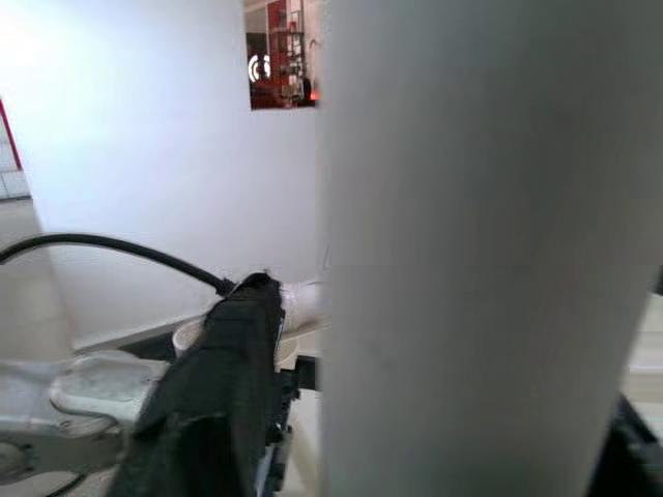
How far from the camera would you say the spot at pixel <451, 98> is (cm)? roughly 4.3 centimeters
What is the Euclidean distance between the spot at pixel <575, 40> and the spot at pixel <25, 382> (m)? roughly 0.266 meters
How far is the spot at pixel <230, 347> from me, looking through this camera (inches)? roughly 2.8 inches
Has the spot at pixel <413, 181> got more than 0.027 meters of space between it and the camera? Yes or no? yes
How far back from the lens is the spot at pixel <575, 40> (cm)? roughly 4.1 centimeters
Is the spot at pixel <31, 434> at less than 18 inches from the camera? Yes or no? yes
